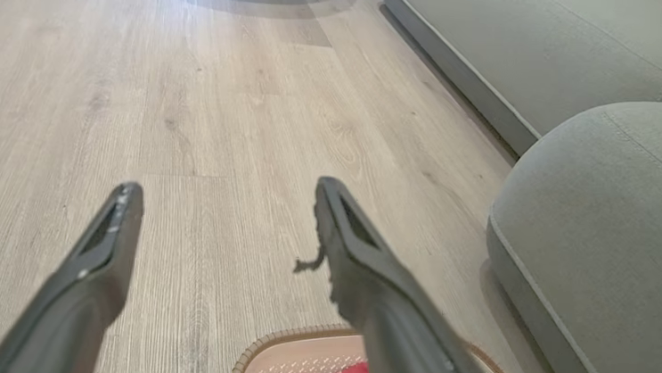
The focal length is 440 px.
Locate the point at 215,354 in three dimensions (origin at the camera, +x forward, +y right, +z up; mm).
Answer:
(578, -153, -221)

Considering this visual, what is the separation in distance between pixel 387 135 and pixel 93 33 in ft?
2.732

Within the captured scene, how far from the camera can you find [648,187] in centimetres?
54.8

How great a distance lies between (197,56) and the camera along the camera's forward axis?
1105 mm

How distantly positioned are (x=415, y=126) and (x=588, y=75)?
1.176 ft

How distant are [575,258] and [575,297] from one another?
47 millimetres

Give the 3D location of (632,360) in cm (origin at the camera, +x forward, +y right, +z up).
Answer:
(54.6, 31.6, -18.4)

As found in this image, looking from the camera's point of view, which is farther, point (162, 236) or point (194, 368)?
point (162, 236)

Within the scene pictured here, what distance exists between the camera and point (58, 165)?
0.713 meters

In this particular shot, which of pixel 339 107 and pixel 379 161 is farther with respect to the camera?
pixel 339 107

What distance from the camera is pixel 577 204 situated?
60.9 cm

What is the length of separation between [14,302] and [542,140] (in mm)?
771

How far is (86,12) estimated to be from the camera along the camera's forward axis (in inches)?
44.52

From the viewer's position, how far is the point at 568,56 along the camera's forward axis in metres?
0.939

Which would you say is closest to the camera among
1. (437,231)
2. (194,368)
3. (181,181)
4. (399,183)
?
(194,368)

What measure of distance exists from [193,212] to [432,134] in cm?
63.5

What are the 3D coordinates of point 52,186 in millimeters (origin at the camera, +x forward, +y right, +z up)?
(679, -482, -4)

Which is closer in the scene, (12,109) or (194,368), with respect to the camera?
(194,368)

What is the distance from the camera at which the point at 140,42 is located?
42.79 inches

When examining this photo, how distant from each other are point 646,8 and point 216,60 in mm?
978

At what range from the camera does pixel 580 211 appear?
60.5 centimetres

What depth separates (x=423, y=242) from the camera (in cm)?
83.7

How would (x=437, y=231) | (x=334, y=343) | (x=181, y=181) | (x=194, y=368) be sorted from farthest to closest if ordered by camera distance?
1. (x=437, y=231)
2. (x=181, y=181)
3. (x=194, y=368)
4. (x=334, y=343)
